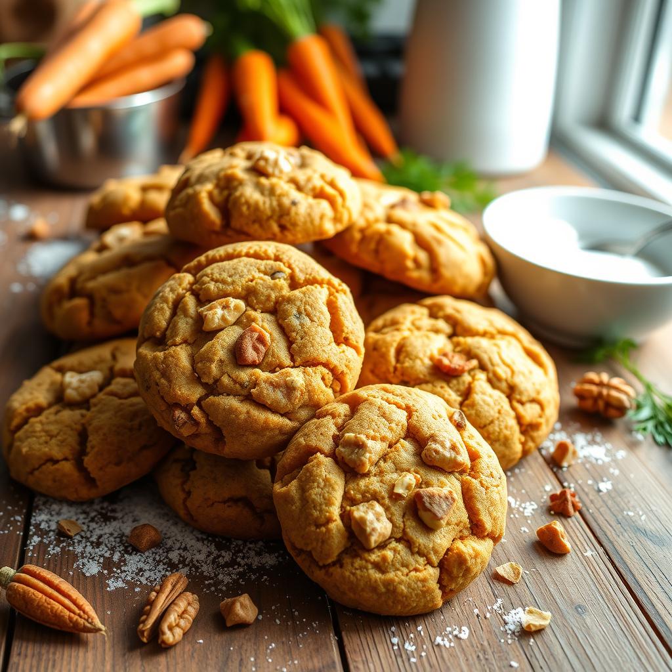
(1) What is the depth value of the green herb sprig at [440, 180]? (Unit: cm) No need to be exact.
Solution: Roughly 62 centimetres from the viewpoint.
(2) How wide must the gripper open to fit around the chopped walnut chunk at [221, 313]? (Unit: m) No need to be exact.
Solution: Just about 0.01 metres.
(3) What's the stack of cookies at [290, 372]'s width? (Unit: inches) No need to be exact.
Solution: Somewhere near 7 inches.
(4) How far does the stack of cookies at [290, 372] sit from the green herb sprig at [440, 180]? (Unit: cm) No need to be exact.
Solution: Somewhere around 29 centimetres.
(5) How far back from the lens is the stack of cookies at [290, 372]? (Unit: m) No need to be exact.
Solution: 0.36 metres from the camera.
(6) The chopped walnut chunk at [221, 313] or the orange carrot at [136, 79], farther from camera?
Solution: The orange carrot.
